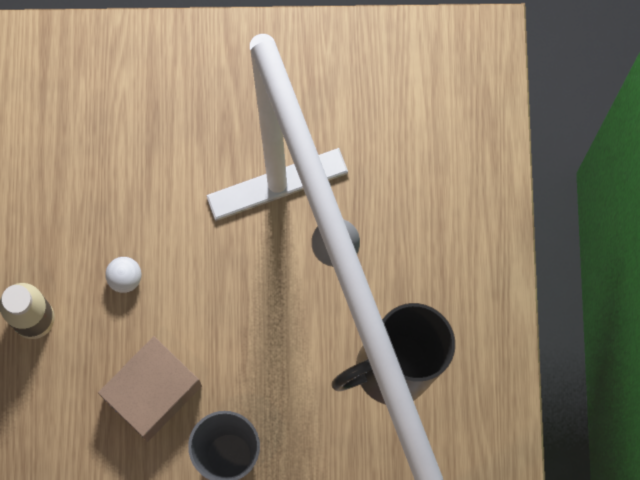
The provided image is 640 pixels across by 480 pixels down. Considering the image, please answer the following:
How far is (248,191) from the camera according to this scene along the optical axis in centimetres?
195.8

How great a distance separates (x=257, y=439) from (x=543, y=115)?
1.162m

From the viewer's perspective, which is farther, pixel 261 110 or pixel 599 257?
pixel 599 257

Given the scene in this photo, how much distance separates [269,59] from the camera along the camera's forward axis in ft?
4.923

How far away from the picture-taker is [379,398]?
1548 mm

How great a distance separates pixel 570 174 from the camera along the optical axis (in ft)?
9.144

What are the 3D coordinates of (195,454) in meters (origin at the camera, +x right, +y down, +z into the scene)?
(-0.131, 0.226, 1.828)

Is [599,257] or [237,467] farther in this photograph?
[599,257]

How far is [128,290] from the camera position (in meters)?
1.921

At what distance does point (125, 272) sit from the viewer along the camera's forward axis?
1909mm

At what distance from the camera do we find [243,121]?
1990mm

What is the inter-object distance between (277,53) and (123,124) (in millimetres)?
519

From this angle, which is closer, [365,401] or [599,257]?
[365,401]

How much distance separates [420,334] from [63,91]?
64.2 cm

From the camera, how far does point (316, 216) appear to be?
1474 millimetres

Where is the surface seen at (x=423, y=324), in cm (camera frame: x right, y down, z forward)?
(9.1, 7.5, 152.9)

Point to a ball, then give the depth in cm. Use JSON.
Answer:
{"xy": [123, 274], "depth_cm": 190.8}

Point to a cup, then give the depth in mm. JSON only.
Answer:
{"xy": [224, 446], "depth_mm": 1900}

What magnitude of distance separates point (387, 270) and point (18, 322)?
16.26 inches
